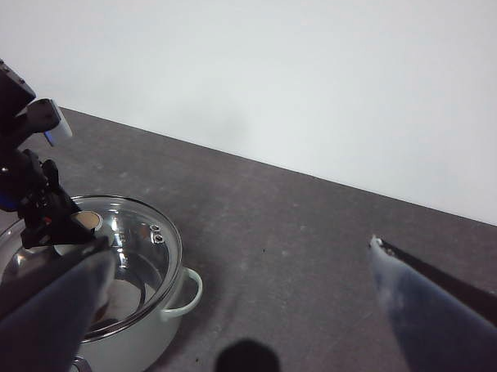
Straight-line distance, gripper fingertips to the pot at (x=133, y=327)?
(A) 34 centimetres (B) 64 centimetres (C) 18 centimetres

A

Please report the distance between the fingertips and the lid at (x=145, y=239).
(A) 135 centimetres (B) 77 centimetres (C) 44 centimetres

C

